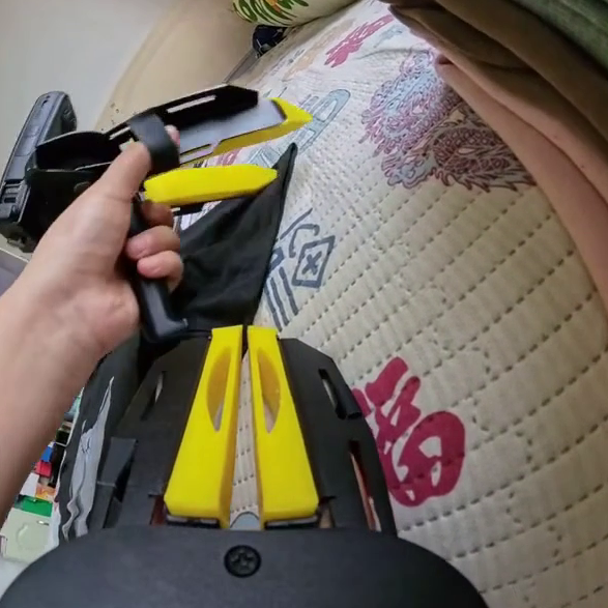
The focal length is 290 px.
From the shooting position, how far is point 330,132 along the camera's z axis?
0.266 meters

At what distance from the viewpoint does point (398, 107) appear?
0.664ft

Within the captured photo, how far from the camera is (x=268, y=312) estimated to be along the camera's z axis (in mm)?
205

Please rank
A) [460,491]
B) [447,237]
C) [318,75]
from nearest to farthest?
1. [460,491]
2. [447,237]
3. [318,75]

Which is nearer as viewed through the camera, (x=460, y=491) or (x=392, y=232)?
(x=460, y=491)

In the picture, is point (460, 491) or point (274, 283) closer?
point (460, 491)

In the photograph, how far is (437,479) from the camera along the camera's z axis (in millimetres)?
87

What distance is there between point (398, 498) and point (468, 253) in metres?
0.102

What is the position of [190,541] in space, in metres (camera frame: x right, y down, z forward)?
(-0.020, 0.045, 0.041)

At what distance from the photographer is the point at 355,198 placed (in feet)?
0.629

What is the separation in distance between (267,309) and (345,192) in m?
0.100

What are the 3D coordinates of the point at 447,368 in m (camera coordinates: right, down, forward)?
(0.055, 0.023, 0.105)

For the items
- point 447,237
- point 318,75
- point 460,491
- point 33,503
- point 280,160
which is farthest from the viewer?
point 33,503

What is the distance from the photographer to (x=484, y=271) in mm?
110

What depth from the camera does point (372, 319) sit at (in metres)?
0.141

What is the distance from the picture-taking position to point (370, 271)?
0.156 m

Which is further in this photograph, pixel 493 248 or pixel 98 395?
pixel 98 395

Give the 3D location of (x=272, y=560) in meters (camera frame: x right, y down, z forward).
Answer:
(-0.003, 0.047, 0.041)

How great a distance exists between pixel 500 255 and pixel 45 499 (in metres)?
3.364

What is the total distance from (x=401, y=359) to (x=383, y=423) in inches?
1.06

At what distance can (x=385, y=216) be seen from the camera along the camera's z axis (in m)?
0.164

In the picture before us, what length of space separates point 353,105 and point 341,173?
10.7 cm

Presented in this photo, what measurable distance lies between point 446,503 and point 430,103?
231 mm
